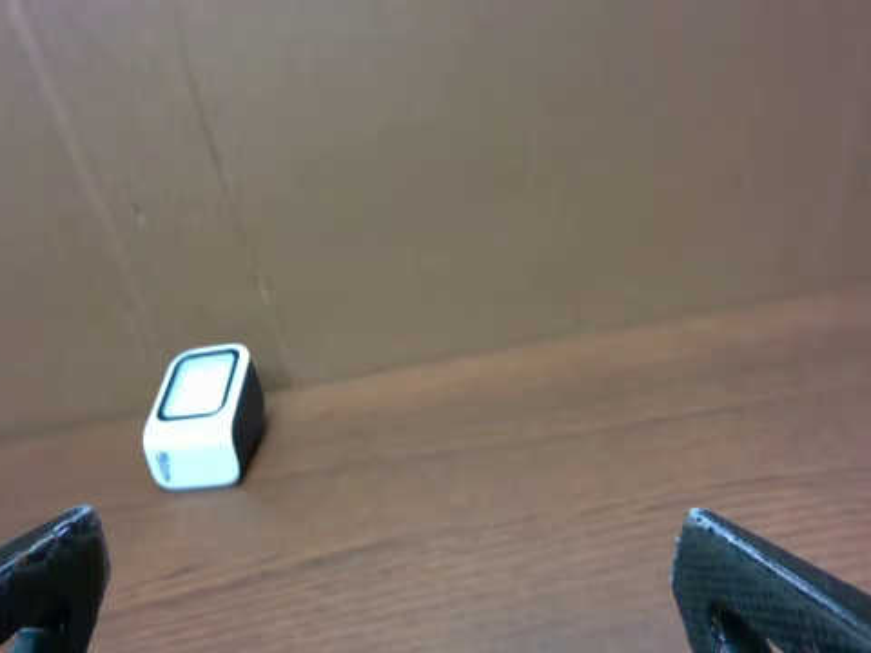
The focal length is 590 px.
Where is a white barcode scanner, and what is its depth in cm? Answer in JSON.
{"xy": [204, 425], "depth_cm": 52.7}
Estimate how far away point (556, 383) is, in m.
0.571
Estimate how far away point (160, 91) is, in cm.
56.3
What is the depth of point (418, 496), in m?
0.472
